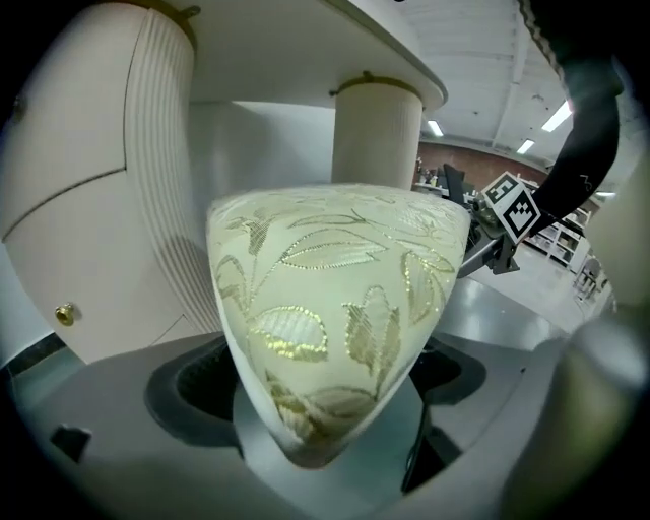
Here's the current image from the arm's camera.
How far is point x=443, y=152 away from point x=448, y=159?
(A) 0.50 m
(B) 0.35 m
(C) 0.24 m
B
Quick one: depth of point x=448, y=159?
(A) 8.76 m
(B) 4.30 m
B
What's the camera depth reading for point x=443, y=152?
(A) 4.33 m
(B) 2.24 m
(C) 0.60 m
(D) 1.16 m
A
